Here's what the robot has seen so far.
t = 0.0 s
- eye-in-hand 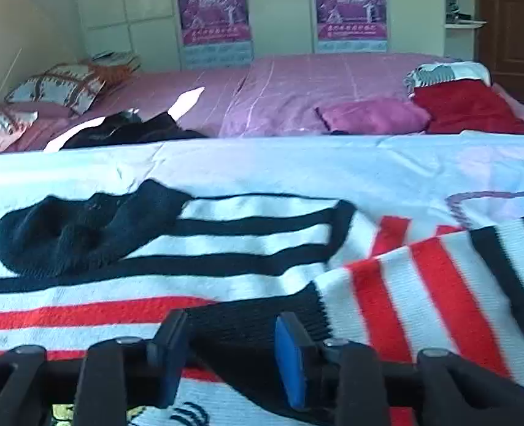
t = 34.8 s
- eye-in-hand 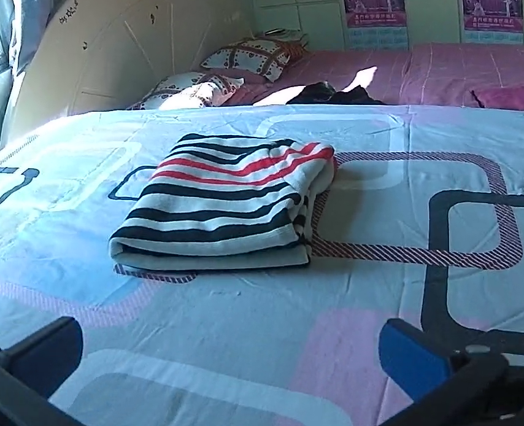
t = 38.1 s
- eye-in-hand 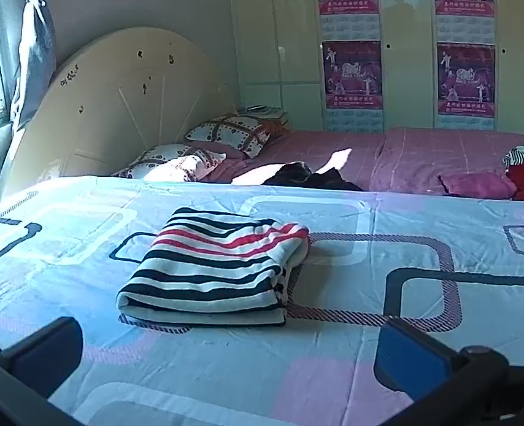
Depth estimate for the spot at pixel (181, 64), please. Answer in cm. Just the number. 222
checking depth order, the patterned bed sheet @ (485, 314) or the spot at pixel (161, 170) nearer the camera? patterned bed sheet @ (485, 314)
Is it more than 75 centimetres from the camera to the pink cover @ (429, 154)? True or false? True
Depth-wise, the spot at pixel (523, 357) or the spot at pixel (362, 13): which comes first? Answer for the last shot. spot at pixel (523, 357)
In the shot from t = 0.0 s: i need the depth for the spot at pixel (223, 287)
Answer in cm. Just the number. 25
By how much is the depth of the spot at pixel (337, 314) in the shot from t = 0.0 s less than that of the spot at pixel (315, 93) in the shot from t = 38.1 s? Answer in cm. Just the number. 270
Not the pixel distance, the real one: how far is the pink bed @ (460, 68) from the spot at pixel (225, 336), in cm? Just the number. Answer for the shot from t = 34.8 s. 163
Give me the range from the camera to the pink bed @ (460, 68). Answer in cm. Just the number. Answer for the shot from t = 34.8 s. 163
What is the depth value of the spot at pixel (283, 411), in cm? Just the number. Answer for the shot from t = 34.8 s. 31
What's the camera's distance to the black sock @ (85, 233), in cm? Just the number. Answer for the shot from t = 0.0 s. 29
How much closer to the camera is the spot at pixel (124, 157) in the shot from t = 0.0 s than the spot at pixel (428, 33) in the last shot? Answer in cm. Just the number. 212
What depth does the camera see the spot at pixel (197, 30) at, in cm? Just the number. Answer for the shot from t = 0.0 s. 234
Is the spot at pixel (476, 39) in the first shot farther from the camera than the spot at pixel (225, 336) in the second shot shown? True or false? True
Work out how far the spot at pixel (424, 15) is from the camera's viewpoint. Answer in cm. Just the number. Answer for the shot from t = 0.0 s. 222
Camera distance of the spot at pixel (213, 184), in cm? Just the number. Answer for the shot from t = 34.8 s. 53
